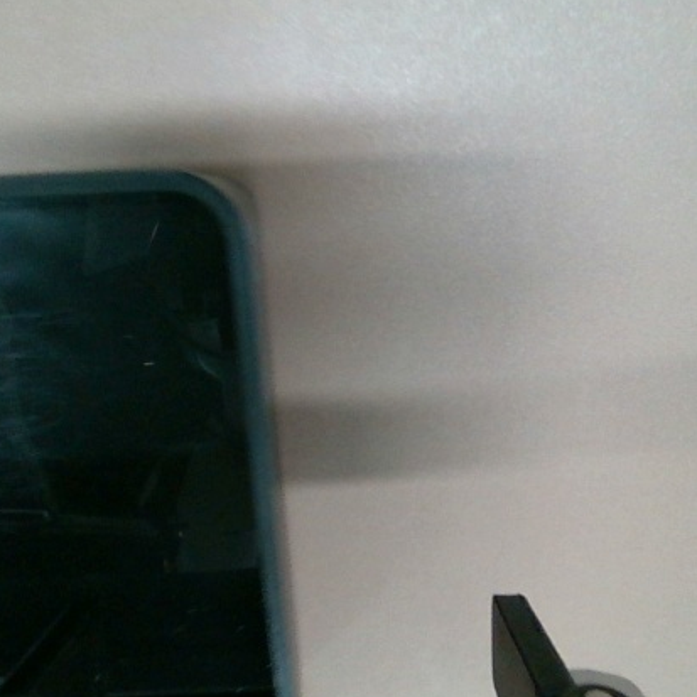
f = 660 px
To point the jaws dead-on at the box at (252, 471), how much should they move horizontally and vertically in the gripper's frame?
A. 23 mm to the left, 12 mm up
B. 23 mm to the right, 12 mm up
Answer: A
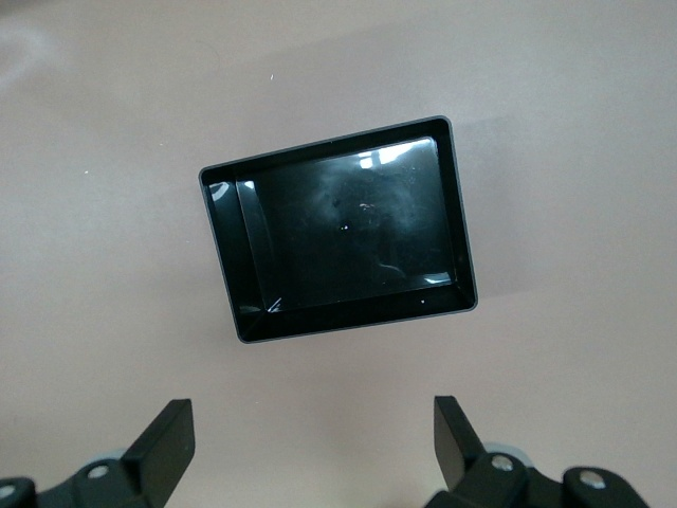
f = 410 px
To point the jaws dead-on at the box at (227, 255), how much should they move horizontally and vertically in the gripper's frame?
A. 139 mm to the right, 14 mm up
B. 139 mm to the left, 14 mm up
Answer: B
